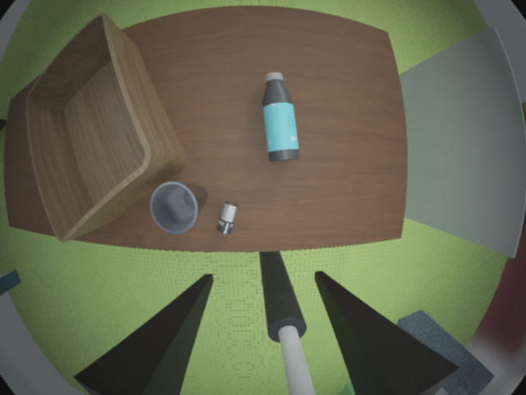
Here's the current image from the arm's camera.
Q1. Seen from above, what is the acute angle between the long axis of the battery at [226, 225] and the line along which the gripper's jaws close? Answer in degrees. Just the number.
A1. 71

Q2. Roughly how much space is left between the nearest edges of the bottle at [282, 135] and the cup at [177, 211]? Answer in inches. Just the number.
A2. 4.6

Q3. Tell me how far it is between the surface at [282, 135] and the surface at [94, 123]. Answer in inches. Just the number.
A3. 15.5

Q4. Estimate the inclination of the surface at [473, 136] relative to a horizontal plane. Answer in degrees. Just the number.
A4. 90

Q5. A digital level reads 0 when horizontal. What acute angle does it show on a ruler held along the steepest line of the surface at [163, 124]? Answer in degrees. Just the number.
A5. 90

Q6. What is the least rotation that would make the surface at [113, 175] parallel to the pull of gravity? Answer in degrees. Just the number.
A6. 90

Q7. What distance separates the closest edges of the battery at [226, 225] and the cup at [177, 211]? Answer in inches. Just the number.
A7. 1.1

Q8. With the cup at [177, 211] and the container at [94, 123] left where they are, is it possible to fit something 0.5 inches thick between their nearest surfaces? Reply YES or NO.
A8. YES.

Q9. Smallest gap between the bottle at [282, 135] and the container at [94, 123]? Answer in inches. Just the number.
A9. 5.5

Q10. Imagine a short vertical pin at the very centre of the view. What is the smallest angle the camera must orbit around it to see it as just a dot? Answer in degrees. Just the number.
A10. 9

